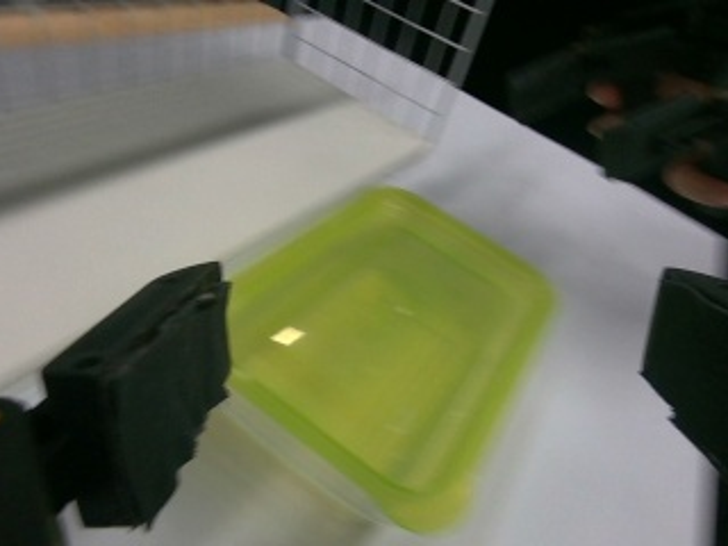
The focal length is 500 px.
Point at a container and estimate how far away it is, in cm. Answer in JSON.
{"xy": [387, 346], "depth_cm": 24.7}
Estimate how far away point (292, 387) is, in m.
0.212
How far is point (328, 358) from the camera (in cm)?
23.0
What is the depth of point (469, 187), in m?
0.394
